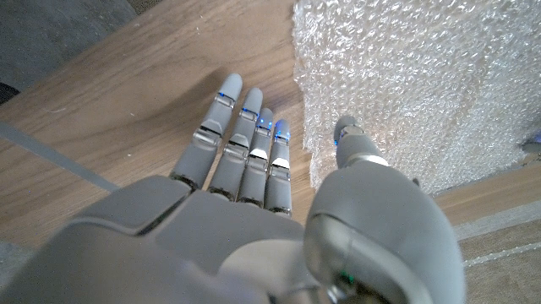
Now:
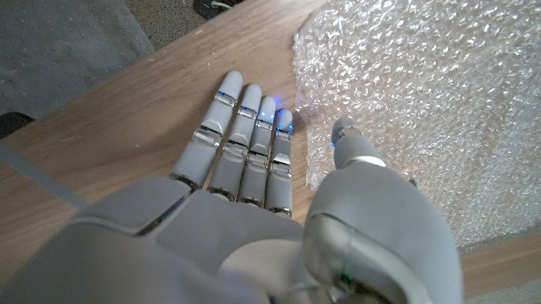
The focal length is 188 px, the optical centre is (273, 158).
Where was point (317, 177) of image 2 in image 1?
[307, 139]
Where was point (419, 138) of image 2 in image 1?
[405, 102]
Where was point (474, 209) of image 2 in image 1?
[447, 162]
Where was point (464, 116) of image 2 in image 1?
[447, 80]
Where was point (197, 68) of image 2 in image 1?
[186, 33]
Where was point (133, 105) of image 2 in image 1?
[124, 73]
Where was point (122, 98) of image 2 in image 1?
[110, 66]
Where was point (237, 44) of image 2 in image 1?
[226, 6]
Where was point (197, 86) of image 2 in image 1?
[187, 52]
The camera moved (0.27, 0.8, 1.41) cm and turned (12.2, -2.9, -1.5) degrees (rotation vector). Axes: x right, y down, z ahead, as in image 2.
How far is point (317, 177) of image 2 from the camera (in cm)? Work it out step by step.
Same point in image 1: (307, 139)
Lens distortion: small
Without the rotation = (307, 139) rotated by (-12.2, 2.9, 1.5) degrees = (317, 180)
Shift in y = 180 - 177 = 3 px, too small to triangulate
Depth by eye: about 21.5 cm
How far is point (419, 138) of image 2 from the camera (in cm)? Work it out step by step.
Same point in image 1: (405, 102)
Lens distortion: small
Without the rotation = (405, 102) rotated by (-12.2, 2.9, 1.5) degrees = (415, 146)
Shift in y = 146 - 138 = 8 px, too small to triangulate
Depth by eye: about 20.3 cm
